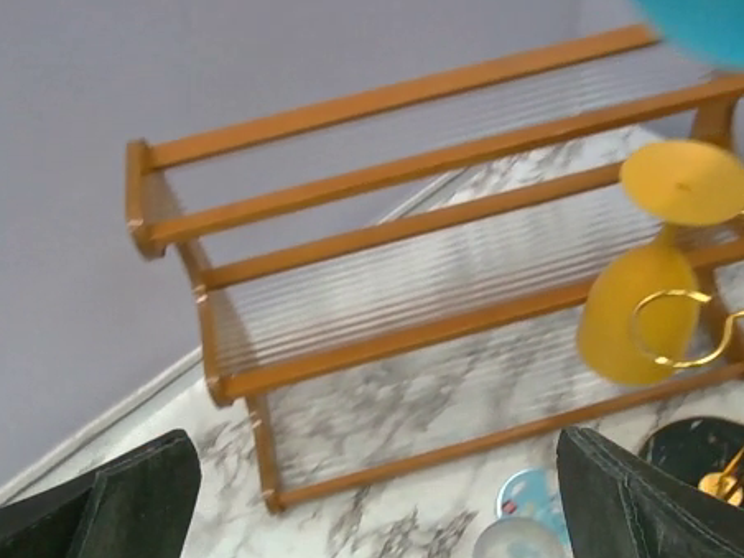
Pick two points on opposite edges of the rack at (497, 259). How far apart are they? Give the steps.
Actual size ~ 33.1 cm
Edge pixels: (458, 69), (542, 431)
Size in the image = sqrt((542 - 458)**2 + (431 - 69)**2) = 372 px
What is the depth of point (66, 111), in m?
0.51
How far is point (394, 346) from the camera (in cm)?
51.8
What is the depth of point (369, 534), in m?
0.60
